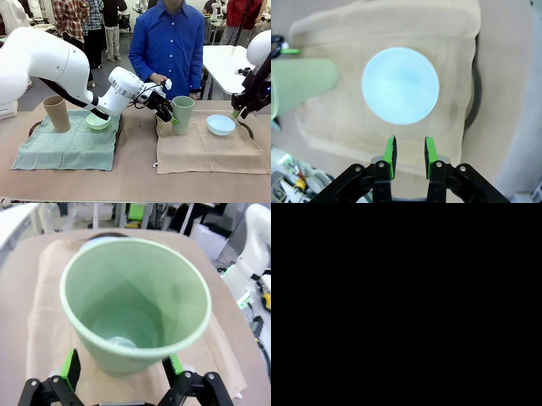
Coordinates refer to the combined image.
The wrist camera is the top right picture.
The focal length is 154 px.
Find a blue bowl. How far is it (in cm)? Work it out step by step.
Position in the image: (400, 84)
Edge pixels: (361, 86), (439, 86)
Apparent size = 439 − 361 = 78 px
Real size ≈ 11.5 cm
Distance = focal length × real size / apparent size = 154 × 11.5 / 78 = 22.7 cm
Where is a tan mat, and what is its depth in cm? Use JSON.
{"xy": [458, 37], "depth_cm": 22.0}
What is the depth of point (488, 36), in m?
0.215
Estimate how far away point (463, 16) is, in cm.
19.5
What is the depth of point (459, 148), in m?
0.271
